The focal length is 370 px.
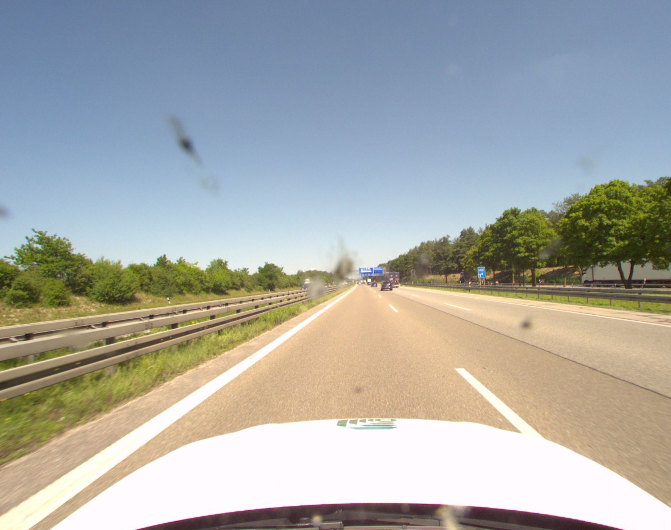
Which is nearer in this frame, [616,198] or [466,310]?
[466,310]

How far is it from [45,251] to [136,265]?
1555 cm

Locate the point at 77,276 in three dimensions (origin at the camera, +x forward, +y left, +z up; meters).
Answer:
(43.60, 28.75, -1.43)

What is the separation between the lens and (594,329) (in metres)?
10.1

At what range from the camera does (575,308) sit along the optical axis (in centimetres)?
1730

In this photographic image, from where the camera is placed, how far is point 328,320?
14.4 m

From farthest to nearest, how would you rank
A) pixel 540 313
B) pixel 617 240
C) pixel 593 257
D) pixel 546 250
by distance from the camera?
pixel 546 250 → pixel 593 257 → pixel 617 240 → pixel 540 313

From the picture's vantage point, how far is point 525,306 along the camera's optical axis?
62.8 ft

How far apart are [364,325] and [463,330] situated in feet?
11.2

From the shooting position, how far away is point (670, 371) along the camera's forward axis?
5.34 metres

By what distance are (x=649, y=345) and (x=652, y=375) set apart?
3.04 meters

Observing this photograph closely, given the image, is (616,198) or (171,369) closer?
(171,369)

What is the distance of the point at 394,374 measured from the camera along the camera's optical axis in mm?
5819

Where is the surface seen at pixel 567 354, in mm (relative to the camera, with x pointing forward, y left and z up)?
(6849, -4577, -1742)

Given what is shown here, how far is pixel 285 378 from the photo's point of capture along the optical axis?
5.78 meters

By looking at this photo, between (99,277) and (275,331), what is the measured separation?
42.3m

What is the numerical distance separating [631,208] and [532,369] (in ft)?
111

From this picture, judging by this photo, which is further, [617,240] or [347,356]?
[617,240]

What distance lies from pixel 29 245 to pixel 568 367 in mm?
50157

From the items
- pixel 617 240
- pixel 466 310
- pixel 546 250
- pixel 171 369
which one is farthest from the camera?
pixel 546 250

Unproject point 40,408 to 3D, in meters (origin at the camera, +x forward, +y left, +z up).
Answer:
(4.20, 3.19, -1.56)

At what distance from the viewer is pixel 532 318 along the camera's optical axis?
1316 cm

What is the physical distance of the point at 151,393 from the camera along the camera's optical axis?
17.1 ft
